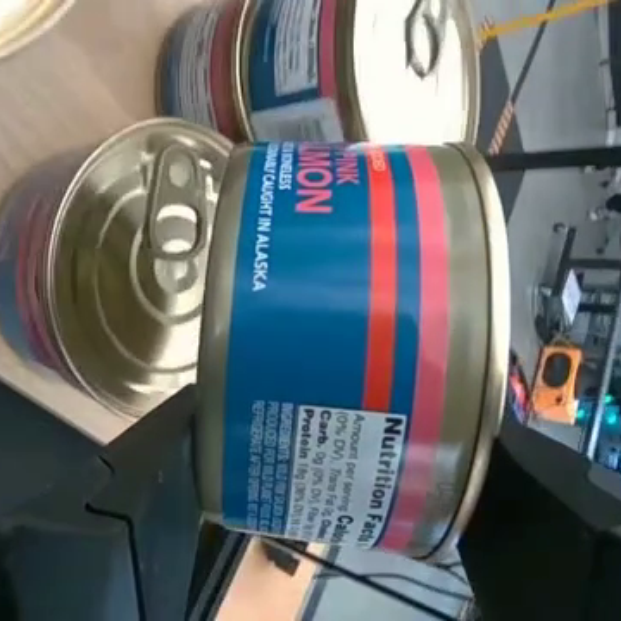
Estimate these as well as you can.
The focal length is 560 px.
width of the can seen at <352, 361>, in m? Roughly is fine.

0.04 meters

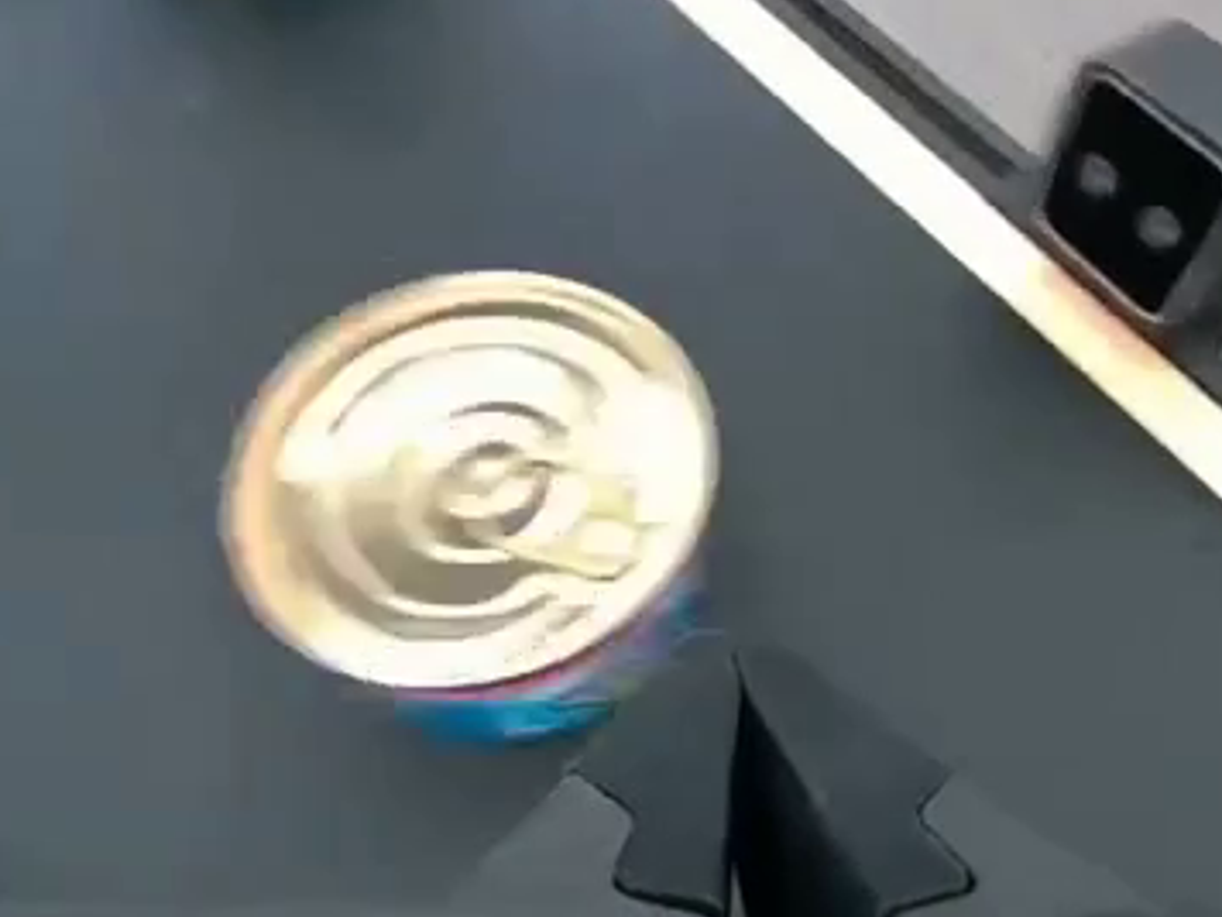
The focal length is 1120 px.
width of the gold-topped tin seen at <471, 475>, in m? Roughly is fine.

0.09 meters

